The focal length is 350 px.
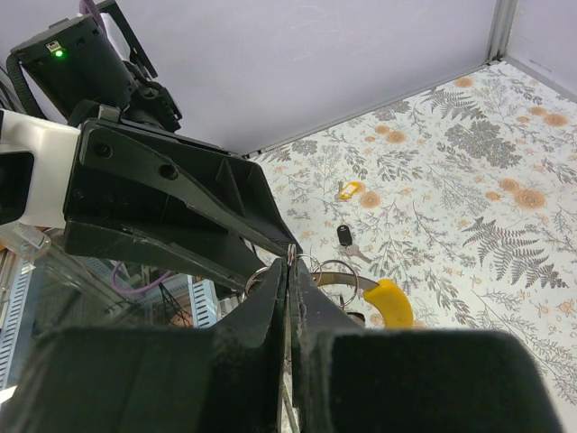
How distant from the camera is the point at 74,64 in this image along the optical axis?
0.216 meters

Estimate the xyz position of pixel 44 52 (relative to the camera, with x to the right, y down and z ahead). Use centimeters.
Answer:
(-14.7, -10.0, 20.8)

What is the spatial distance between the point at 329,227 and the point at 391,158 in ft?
0.677

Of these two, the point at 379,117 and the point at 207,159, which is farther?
the point at 379,117

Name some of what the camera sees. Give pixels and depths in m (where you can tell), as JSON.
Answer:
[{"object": "black-headed key", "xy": [344, 236], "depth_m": 0.616}, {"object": "yellow-headed key", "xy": [389, 302]}, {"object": "small yellow tag", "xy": [349, 189], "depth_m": 0.687}]

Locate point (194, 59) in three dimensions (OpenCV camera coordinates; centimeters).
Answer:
(-19.2, -31.8, 69.0)

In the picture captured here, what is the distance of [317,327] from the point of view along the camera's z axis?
7.8 cm

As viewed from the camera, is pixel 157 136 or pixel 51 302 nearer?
pixel 157 136

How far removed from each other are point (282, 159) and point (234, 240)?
583mm

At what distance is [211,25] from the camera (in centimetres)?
65.7

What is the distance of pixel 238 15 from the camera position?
0.658 meters

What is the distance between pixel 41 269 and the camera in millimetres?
751

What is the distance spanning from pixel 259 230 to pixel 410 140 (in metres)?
0.636

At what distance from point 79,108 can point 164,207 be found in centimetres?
9.0

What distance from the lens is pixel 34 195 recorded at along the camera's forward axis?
18.0 centimetres

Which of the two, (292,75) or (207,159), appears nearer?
(207,159)

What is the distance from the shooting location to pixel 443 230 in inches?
23.12

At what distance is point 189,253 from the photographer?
19.0 centimetres
